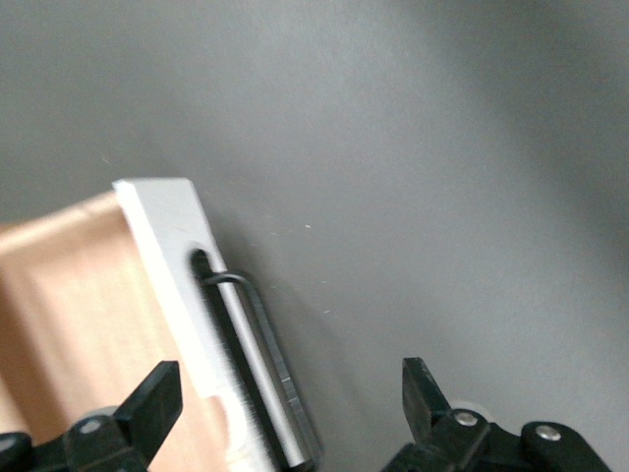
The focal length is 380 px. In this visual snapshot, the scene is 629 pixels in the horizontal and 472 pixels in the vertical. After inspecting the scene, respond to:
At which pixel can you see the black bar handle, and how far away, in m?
[265,363], 0.273 m

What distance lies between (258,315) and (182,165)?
21.2cm

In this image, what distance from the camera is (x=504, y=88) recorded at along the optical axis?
1.136 ft

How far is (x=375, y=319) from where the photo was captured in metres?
0.40

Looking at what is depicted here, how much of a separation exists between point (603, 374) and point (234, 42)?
0.49 metres

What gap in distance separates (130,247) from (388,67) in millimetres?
279

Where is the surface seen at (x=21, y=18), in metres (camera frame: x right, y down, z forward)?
(-0.315, -0.236, 0.404)

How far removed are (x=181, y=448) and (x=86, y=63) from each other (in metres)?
0.40

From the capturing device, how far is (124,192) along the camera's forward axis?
0.22m

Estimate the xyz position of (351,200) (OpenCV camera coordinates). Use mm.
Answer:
(34, -40, 385)

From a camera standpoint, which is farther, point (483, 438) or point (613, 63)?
point (613, 63)

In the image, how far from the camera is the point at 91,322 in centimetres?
30.7

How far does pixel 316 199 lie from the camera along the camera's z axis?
0.39m

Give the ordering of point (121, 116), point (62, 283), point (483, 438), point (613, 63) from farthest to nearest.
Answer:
point (121, 116) → point (613, 63) → point (62, 283) → point (483, 438)

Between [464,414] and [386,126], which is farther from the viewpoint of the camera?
[386,126]

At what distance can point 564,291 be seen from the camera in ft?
1.20

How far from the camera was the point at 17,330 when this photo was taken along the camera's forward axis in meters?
0.29

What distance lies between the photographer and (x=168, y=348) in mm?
302
